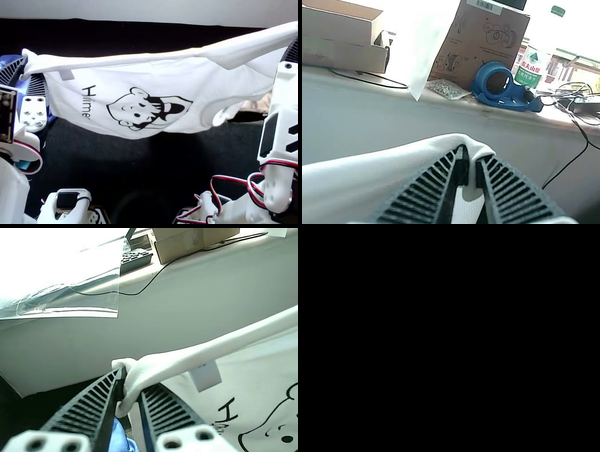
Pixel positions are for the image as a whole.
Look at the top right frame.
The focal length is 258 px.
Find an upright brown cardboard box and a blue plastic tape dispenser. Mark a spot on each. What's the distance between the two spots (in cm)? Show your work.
Upright brown cardboard box: at (478, 42), depth ≈ 55.8 cm
Blue plastic tape dispenser: at (501, 92), depth ≈ 59.3 cm
Difference across the image ≈ 11.7 cm
Depth difference = 59.3 - 55.8 = 3.5 cm
Total distance = sqrt(difference across the image^2 + depth difference^2) = sqrt(11.7^2 + 3.5^2) = 12.2 cm
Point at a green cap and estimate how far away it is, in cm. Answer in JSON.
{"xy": [558, 11], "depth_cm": 61.7}
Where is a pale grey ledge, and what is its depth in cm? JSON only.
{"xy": [387, 87], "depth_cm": 49.3}
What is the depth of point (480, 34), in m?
0.55
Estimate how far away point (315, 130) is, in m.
0.48
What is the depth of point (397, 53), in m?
0.58
